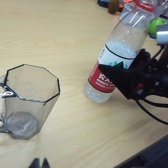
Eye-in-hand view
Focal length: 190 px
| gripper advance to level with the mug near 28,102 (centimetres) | 14.4 |
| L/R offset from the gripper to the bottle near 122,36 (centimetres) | 12.2 to the right |
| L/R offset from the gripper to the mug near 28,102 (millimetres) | 32 to the left |
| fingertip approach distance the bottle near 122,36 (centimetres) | 28.9 |
